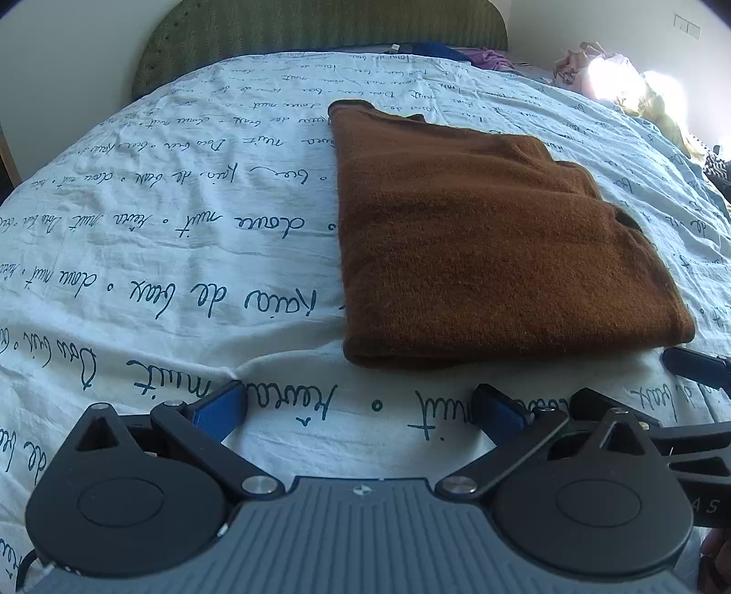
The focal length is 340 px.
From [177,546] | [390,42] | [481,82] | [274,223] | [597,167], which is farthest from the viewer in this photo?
[390,42]

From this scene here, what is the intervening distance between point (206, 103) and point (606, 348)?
49.4 cm

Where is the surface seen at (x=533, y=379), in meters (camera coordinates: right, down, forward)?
(0.078, 0.033, 0.137)

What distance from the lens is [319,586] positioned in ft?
0.118

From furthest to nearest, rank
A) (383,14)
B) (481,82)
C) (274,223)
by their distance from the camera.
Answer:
1. (383,14)
2. (481,82)
3. (274,223)

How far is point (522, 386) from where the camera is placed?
0.444 feet

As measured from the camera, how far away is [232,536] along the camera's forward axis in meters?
0.044

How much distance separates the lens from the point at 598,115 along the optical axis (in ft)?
1.481

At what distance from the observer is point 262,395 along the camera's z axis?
0.434ft

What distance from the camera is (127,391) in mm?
129

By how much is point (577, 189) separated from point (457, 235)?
0.139 metres

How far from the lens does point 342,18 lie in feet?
3.047

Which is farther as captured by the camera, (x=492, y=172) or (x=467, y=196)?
(x=492, y=172)

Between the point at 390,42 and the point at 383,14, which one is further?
the point at 390,42

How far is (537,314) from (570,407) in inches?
1.87

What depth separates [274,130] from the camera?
307mm

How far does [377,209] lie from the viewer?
0.536 ft

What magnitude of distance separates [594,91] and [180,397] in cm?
106.2

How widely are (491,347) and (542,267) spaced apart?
52 mm

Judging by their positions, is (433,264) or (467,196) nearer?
(433,264)

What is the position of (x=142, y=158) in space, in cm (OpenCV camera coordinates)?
(-22.5, -15.3, 27.6)

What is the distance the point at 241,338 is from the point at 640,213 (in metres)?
0.366

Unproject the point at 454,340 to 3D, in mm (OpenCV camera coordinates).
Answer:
(35, 13, 123)
